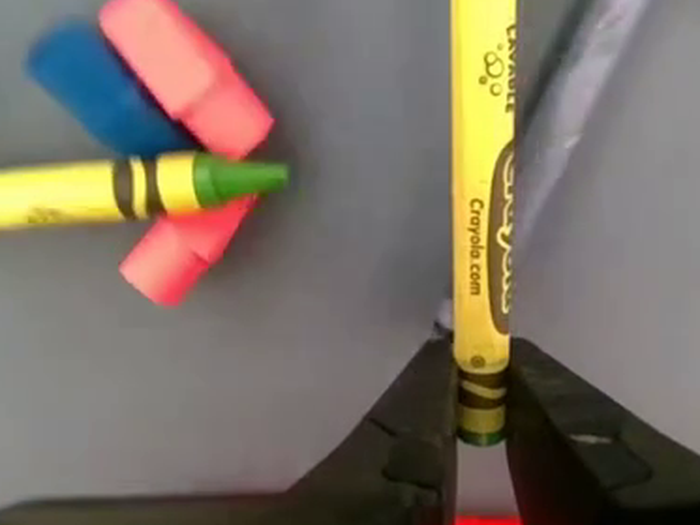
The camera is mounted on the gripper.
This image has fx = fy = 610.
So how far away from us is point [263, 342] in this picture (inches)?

4.7 in

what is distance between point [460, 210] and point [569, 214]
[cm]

3.5 cm

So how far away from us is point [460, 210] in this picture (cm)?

8.6 cm

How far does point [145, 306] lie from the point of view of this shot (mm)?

114 mm

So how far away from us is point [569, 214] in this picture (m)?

0.110 m

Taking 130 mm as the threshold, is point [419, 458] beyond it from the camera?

No

